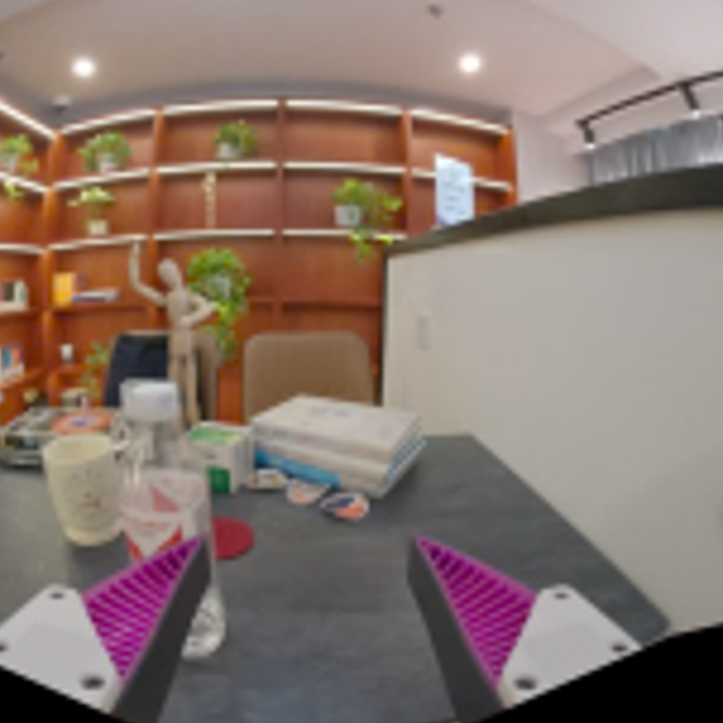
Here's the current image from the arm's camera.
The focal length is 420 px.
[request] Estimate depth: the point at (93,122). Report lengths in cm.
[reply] The scene depth at the point at (93,122) is 201.1 cm.
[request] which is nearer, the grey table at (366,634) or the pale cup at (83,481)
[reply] Of the grey table at (366,634) and the pale cup at (83,481), nearest the camera position is the grey table.
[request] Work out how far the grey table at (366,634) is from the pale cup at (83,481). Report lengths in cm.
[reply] Going straight from the grey table at (366,634) to the pale cup at (83,481) covers 32.7 cm.
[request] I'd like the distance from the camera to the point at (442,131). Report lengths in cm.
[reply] The scene depth at the point at (442,131) is 262.3 cm.
